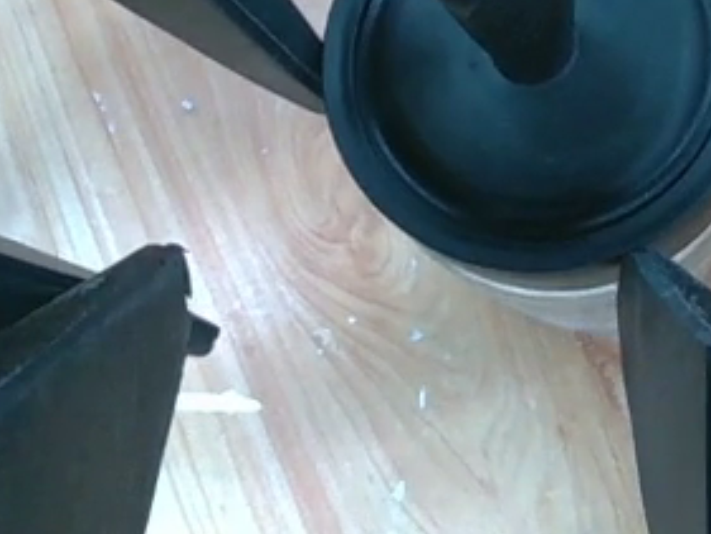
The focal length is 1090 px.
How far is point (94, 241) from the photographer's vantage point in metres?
0.28

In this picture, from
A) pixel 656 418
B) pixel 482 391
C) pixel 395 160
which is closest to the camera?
pixel 656 418

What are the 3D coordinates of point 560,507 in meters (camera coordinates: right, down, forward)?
(0.046, 0.052, 0.245)

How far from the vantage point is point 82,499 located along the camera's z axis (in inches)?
4.52

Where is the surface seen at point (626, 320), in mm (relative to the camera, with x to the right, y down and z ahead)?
(36, 7, 145)

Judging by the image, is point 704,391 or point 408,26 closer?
point 704,391

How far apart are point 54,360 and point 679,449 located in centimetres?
6.3

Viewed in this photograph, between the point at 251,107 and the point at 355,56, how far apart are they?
127mm

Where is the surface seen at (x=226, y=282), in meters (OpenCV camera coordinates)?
(-0.031, 0.003, 0.272)

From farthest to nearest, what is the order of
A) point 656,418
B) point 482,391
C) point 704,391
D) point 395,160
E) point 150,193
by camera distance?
point 150,193 > point 482,391 > point 395,160 > point 656,418 > point 704,391

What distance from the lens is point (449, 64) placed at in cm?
14.7

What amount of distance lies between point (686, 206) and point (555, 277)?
20 millimetres

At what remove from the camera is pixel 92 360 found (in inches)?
4.57

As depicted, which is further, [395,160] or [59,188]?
[59,188]

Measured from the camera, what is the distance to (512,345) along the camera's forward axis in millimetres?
251

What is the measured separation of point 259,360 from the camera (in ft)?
0.88

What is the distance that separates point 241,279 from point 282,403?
31 mm

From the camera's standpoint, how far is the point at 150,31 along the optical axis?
28.5 centimetres

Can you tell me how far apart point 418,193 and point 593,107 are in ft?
0.09

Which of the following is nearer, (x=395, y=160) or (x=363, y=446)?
(x=395, y=160)

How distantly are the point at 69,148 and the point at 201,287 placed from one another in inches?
2.09

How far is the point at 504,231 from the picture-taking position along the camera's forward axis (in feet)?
0.47

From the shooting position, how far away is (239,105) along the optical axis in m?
0.28
